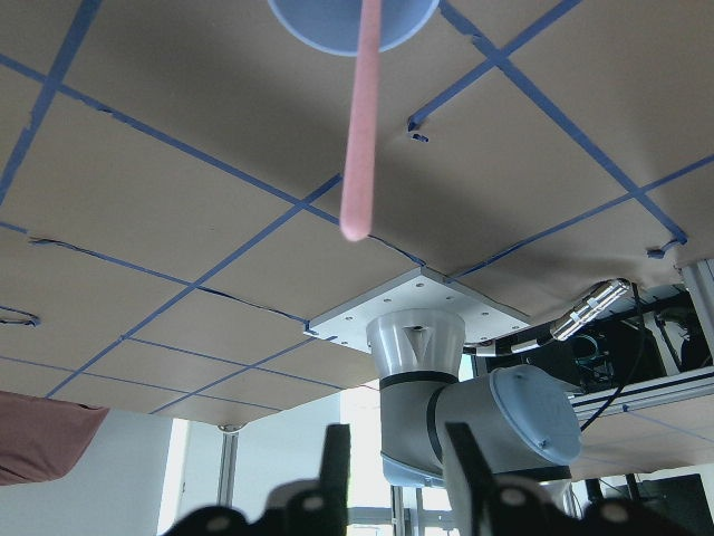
The point at column 300, row 252 further away than the point at column 468, row 40?
Answer: Yes.
hey which is further back, the point at column 111, row 113 or the point at column 17, row 295
Reply in plain English.
Answer: That's the point at column 17, row 295.
i need the depth for the point at column 548, row 104
In centimetres, please. Reply in plain English.
Answer: About 41.9 cm.
